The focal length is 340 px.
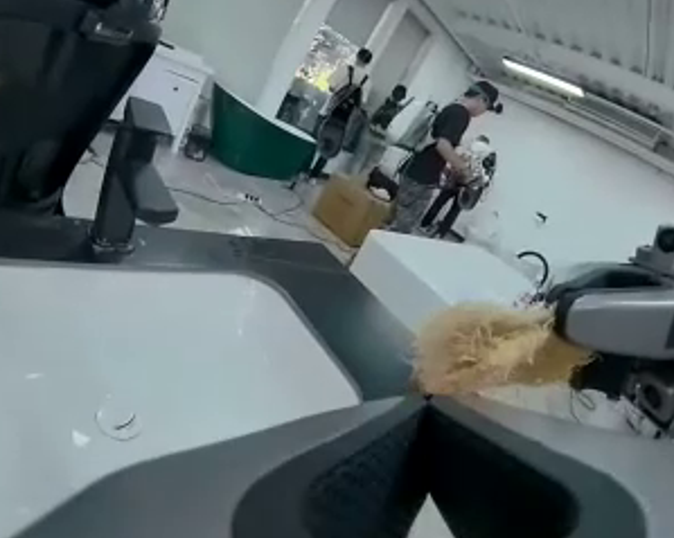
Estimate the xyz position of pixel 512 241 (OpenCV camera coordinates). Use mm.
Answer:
(2370, -343, 4201)

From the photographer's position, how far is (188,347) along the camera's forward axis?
377 mm

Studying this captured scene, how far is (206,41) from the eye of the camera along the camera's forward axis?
9.503 ft

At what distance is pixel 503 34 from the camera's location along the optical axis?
320.4 centimetres

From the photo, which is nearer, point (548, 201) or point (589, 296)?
point (589, 296)

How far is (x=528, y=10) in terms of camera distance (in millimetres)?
2529

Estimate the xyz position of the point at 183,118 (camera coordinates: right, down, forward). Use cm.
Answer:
(-135.4, -124.0, 275.4)

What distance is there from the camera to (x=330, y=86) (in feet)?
12.019

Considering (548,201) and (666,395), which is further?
(548,201)

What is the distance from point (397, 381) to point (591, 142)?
4.613 m

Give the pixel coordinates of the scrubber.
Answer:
[481,345]

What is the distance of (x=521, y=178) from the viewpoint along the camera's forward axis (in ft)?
13.343

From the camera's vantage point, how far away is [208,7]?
269.4 centimetres

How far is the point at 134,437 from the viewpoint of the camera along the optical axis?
268mm

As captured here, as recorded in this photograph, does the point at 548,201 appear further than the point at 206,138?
Yes

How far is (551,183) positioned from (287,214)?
11.110 ft

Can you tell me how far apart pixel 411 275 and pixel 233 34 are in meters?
3.130

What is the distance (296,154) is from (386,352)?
3.330 metres
